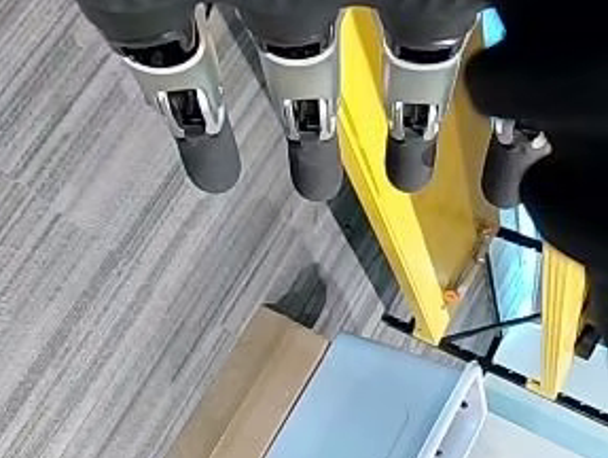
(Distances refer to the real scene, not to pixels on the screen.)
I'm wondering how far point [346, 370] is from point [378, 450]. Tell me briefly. About 155 millimeters.
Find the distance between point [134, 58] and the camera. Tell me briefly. Its depth is about 131 millimeters.
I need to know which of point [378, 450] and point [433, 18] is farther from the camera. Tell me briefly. I'd go with point [378, 450].
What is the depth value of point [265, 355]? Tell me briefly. It's roughly 1177 millimeters from the lens.
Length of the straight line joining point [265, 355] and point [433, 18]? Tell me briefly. About 1101 millimeters, straight-line.
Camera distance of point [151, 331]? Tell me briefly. Estimated at 1004 millimeters.
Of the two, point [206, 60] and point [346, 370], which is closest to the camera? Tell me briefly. Going with point [206, 60].
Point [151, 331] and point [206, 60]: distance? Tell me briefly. 910 millimeters
